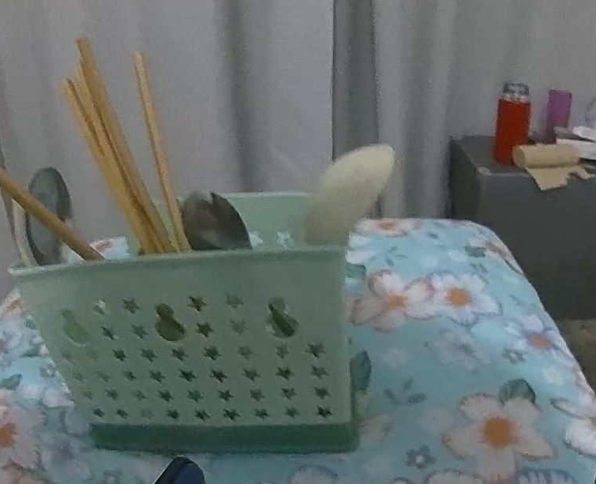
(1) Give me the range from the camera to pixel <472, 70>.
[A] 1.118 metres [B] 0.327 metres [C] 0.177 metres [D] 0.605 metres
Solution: A
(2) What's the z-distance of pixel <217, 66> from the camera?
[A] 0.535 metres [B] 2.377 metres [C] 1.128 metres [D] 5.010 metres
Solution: C
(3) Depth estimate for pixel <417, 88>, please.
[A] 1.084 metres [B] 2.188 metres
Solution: A
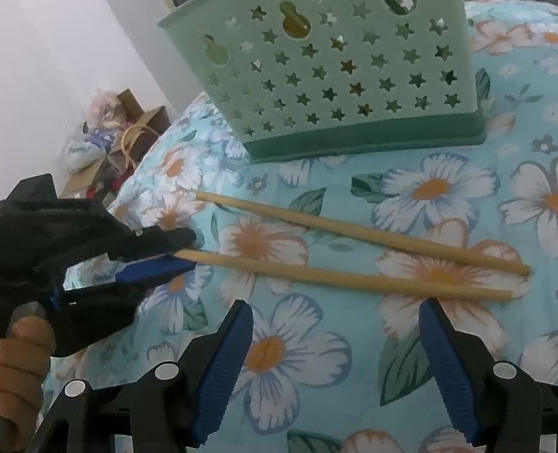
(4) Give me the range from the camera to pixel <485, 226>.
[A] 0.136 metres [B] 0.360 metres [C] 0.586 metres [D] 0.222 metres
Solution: A
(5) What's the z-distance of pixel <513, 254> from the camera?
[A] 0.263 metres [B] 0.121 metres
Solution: B
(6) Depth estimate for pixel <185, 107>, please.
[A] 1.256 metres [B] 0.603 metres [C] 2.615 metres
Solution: A
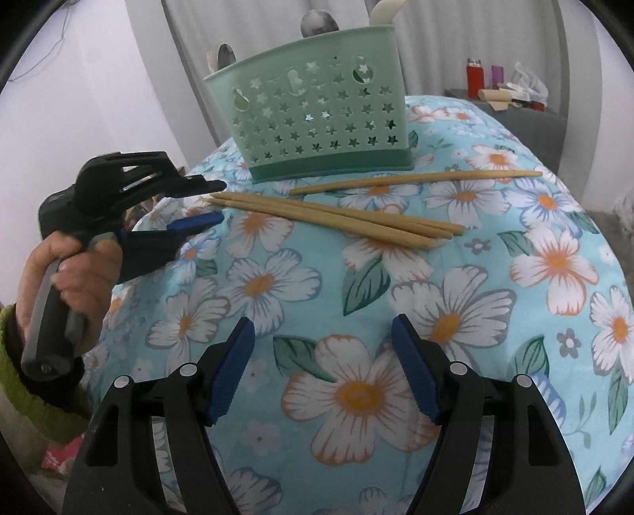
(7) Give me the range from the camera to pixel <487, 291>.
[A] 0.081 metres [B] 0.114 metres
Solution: B
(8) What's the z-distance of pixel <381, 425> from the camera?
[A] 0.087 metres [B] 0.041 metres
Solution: A
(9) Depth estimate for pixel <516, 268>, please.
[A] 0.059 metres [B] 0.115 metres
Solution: B
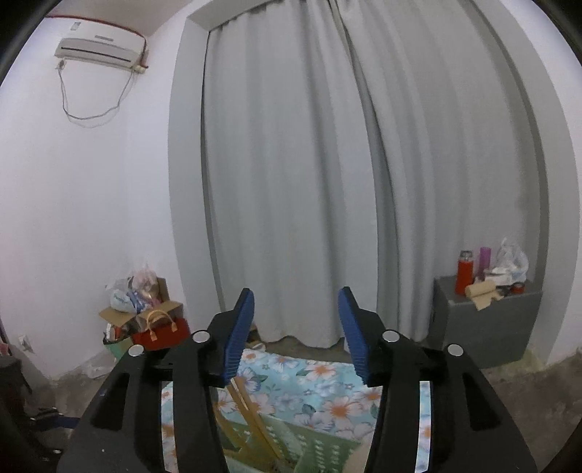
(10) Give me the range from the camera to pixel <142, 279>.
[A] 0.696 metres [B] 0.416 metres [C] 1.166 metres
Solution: C
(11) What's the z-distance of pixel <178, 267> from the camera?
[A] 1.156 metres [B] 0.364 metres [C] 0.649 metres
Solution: A
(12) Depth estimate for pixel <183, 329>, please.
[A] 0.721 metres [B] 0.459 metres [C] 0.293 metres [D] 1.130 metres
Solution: D
